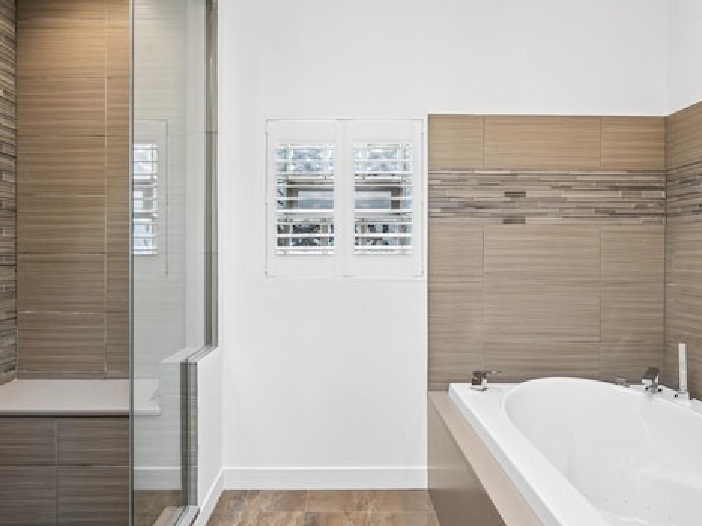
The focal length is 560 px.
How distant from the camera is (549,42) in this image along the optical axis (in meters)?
2.93

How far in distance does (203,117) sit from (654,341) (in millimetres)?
2513

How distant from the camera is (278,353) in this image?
9.46ft

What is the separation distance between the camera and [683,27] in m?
2.80

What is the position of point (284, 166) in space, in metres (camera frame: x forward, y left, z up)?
(2.89, 0.34, 0.49)

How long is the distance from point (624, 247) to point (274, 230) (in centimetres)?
181

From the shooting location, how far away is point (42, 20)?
290 cm

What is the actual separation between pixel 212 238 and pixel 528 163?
1.64 meters

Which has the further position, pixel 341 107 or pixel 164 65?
pixel 341 107

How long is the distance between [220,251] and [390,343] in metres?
0.98

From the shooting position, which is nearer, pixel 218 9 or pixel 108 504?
pixel 108 504

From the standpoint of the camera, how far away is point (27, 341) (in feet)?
9.33

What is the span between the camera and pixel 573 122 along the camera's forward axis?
2.93 m

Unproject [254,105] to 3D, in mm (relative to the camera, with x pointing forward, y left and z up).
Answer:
(2898, 488, 795)

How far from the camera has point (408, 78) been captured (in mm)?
2912

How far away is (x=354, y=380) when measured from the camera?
2.88 meters

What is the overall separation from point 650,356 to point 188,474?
2341 mm

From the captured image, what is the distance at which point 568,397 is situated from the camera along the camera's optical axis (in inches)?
104

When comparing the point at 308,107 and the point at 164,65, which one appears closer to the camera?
the point at 164,65

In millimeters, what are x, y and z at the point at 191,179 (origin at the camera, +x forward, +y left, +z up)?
(2365, 663, 345)

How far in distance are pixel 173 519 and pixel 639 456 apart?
1.94 m
